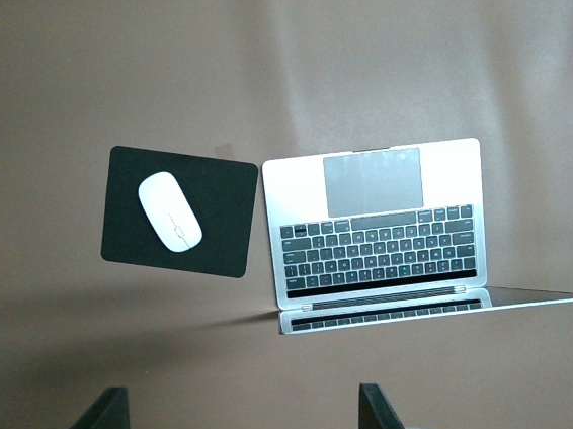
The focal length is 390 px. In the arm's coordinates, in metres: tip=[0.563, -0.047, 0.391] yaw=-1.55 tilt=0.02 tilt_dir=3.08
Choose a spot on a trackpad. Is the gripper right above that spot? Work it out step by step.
Trackpad: pixel (374, 181)
Where the gripper would land: (264, 259)
Offset right in the picture ≈ 0.154 m
Offset up in the picture ≈ 0.107 m
Picture right, in the arm's axes = (cos(yaw), sin(yaw)) = (cos(-1.55), sin(-1.55)) = (0.021, -1.000)
Picture up, in the arm's axes = (-sin(yaw), cos(yaw)) = (1.000, 0.021)
Move = offset right · picture right + offset up · picture up = 0.154 · (0.021, -1.000) + 0.107 · (1.000, 0.021) = (0.110, -0.152) m
New position = tip + move = (0.563, -0.047) + (0.110, -0.152) = (0.673, -0.199) m
Distance to move = √(0.110² + (-0.152)²) = 0.188 m
Lined up (within 0.02 m)? 0.188 ≥ 0.02, so no
